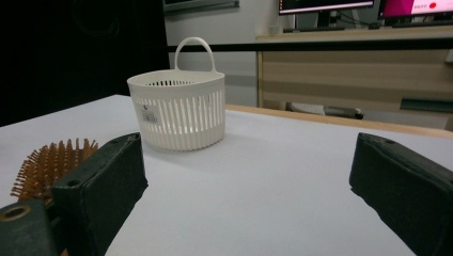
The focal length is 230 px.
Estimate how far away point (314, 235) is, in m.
0.194
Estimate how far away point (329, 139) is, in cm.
35.8
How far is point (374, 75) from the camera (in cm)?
122.4
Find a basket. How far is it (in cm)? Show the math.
Position in the image: (178, 96)
Endpoints: (134, 109), (223, 85)
Size in the image = sqrt((223 - 134)**2 + (109 - 85)**2) = 92 px
Real size ~ 13.6 cm
Distance = focal length * real size / size in the image = 230 * 13.6 / 92 = 34.0 cm
